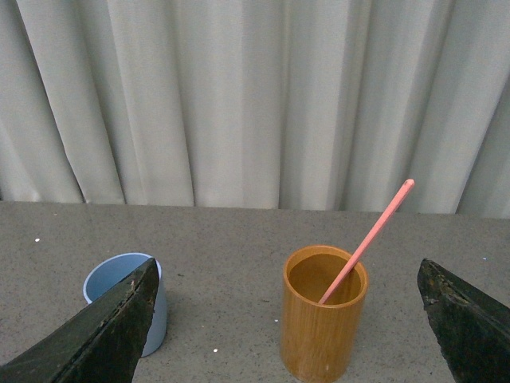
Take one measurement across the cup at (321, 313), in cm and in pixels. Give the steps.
Real size ≈ 7.5 cm
Opposite edges: (282, 312), (360, 315)
Size in pixels = sqrt((360 - 282)^2 + (315 - 312)^2) = 78 px
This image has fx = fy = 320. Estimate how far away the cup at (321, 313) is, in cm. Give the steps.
Distance from the camera = focal length * real size / size in pixels = 320 * 7.5 / 78 = 30.8 cm
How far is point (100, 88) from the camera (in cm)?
55.5
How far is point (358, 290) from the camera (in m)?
0.304
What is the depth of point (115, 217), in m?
0.610
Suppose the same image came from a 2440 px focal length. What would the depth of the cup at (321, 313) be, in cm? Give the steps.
Distance from the camera = focal length * real size / size in pixels = 2440 * 7.5 / 78 = 234.6 cm
